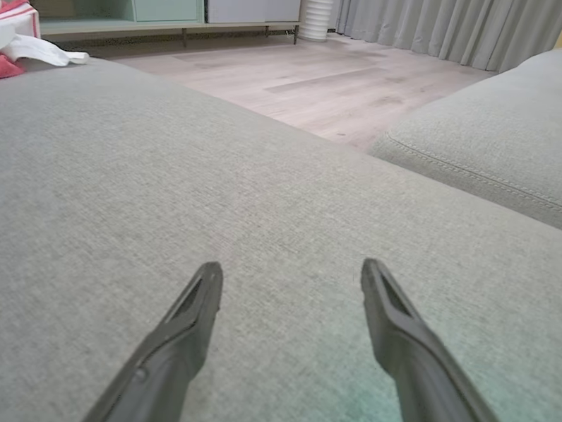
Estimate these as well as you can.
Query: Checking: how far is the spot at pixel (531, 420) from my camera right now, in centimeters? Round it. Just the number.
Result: 10
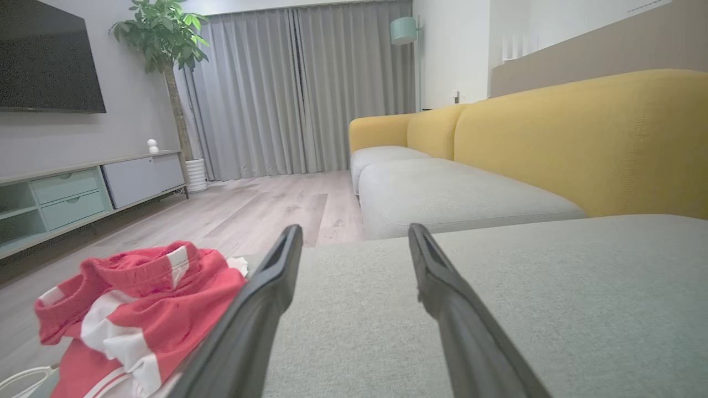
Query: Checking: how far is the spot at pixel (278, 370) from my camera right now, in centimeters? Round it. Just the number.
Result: 24
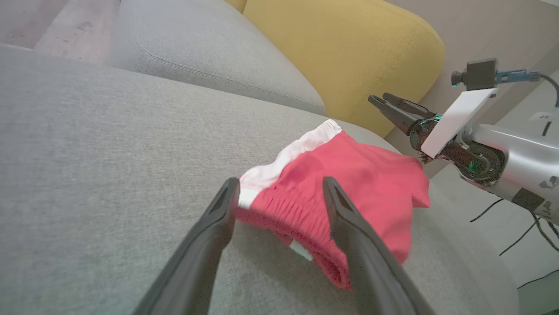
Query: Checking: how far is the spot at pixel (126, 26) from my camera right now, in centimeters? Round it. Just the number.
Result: 46
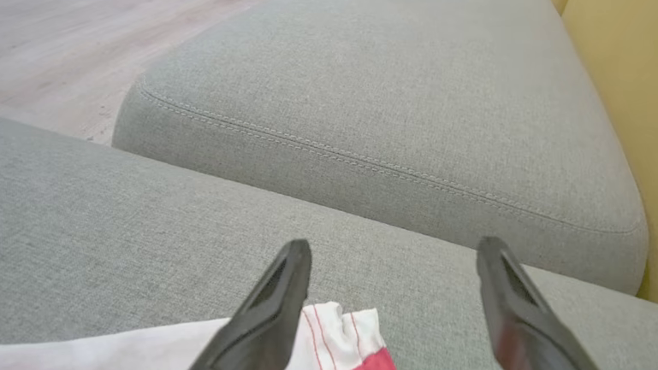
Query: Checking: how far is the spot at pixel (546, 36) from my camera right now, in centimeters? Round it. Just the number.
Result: 74
